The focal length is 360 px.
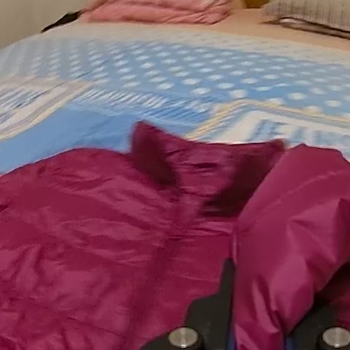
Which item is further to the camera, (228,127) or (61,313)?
(228,127)

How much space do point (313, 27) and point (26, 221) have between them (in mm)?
1241

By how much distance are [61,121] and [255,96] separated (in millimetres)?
345

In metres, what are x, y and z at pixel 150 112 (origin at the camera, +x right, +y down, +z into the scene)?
(-0.042, -0.099, 0.569)

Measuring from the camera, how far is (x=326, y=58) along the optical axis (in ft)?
2.911

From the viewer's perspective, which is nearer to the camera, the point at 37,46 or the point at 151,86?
the point at 151,86

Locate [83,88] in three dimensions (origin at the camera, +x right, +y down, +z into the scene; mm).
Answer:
(-187, -167, 679)

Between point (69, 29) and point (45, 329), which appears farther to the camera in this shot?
point (69, 29)

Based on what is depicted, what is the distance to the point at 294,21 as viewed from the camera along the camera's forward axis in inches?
47.30

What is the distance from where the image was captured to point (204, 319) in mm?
85

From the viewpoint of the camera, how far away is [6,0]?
1.726 metres

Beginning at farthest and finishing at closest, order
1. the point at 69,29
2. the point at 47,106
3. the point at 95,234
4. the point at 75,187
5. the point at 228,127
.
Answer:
1. the point at 69,29
2. the point at 47,106
3. the point at 228,127
4. the point at 75,187
5. the point at 95,234

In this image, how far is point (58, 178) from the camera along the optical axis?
35.7 cm

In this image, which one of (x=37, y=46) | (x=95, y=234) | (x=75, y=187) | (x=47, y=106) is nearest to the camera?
(x=95, y=234)

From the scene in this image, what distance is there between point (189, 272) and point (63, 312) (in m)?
0.100

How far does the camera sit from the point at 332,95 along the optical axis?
0.654m

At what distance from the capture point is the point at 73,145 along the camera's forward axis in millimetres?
486

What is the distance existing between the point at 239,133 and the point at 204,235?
0.812 feet

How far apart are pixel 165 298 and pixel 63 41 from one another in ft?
3.366

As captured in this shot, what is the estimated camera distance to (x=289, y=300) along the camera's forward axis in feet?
0.258

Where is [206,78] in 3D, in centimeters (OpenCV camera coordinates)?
(6.0, -19.8, 71.4)

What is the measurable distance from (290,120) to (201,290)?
15.35 inches

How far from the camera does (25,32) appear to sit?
6.441 feet
